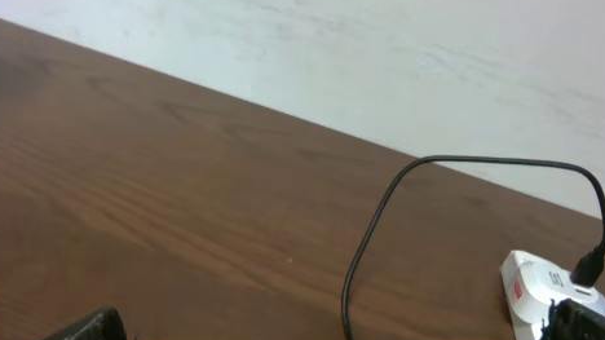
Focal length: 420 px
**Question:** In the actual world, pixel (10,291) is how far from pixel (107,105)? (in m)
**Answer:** The distance is about 0.306 meters.

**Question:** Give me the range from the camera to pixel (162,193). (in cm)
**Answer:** Looks like 40.3 centimeters.

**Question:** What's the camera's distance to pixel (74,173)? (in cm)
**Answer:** Around 40.2 centimeters.

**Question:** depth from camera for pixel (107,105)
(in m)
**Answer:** Roughly 0.535 meters.

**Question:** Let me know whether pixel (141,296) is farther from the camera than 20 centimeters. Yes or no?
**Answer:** yes

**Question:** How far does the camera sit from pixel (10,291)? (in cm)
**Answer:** I'd estimate 27.8 centimeters.

